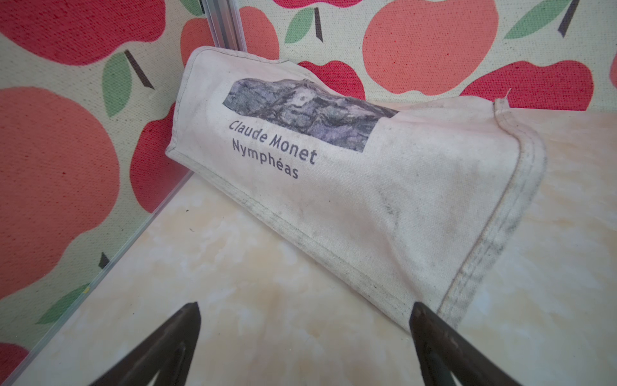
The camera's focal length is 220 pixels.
Q1. Is the spot at (85, 317) nearer to the point the photo was taken from than the spot at (276, 47)? Write 1 for yes and 0 for no.
A1. 1

Q2. Judging by depth only, is the spot at (370, 78) nearer to the viewer than the spot at (201, 117)? Write 1 for yes and 0 for no.
A2. 0

Q3. Give the depth of the spot at (404, 328) relative to the camera.
A3. ~14.9 cm

Q4. how far away is the spot at (70, 54) from the spot at (47, 176)
A4. ~10.9 cm

Q5. From this vantage point, how far off is the spot at (47, 176)?
A5. ~20.0 cm

Q6. Give me the depth of the spot at (70, 54).
A6. ~20.4 cm

Q7. I'd like to know the distance between the spot at (404, 328) and the spot at (370, 78).
A7. ~37.1 cm

Q8. In the actual world, the spot at (201, 117) is how far from the spot at (85, 317)?
A8. ~19.7 cm

